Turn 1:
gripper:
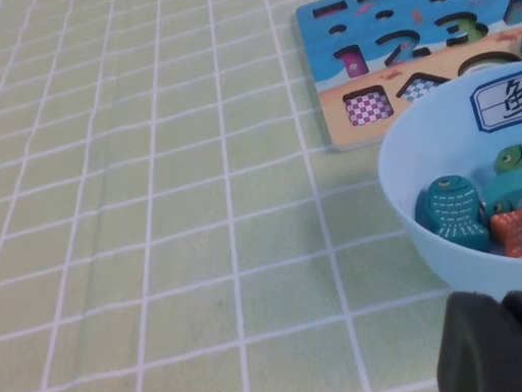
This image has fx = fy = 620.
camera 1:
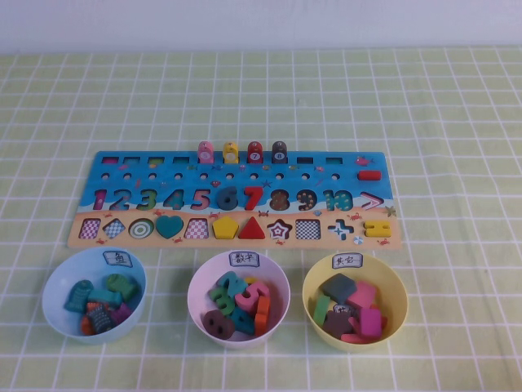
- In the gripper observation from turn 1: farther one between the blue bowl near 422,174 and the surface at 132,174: the surface at 132,174
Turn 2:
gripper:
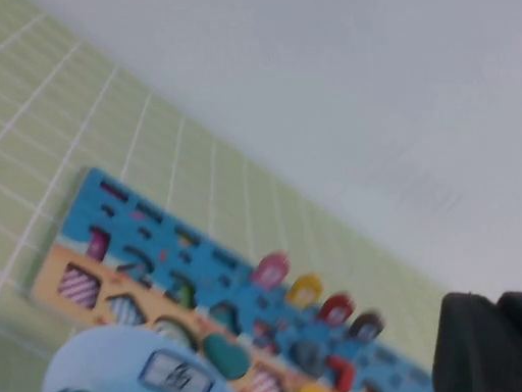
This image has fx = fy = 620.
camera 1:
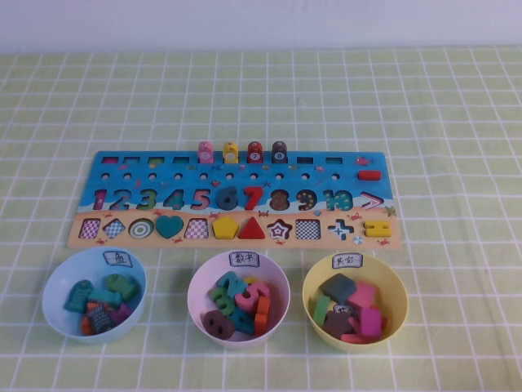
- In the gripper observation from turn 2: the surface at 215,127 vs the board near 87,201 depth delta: 32.9 cm
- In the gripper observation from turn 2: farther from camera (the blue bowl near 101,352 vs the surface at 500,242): the surface at 500,242
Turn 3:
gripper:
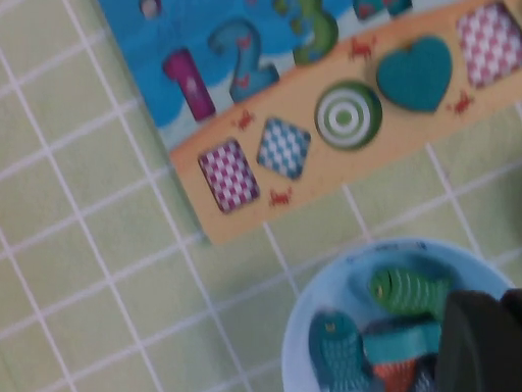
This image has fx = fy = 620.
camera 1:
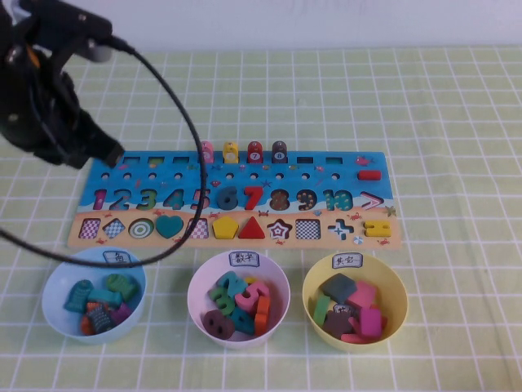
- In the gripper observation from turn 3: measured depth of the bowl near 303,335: 30.6 cm
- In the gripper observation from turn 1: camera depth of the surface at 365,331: 26.3 cm
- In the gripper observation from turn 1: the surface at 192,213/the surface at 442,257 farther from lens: the surface at 192,213
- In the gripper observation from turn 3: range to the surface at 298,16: 33.5 cm
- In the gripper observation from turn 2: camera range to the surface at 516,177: 85.5 cm
